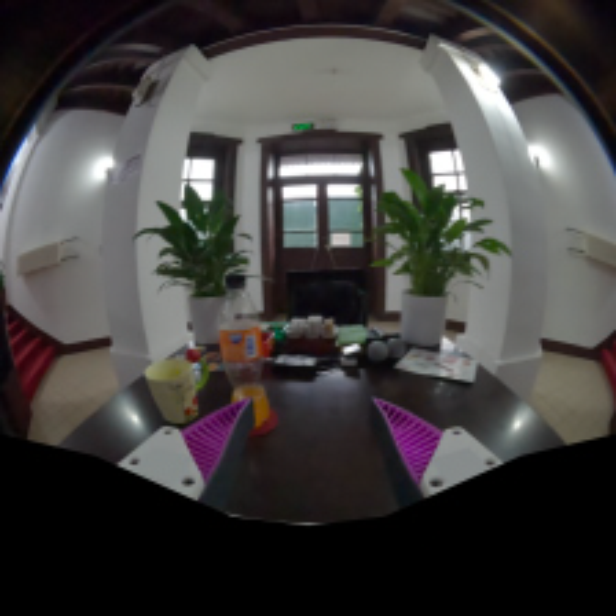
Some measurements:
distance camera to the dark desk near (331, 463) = 269 mm
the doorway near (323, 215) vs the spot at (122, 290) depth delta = 2476 mm
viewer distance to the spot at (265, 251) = 3418 mm
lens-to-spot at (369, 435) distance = 319 mm
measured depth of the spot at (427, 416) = 343 mm
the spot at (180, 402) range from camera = 329 mm
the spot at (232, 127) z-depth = 2882 mm
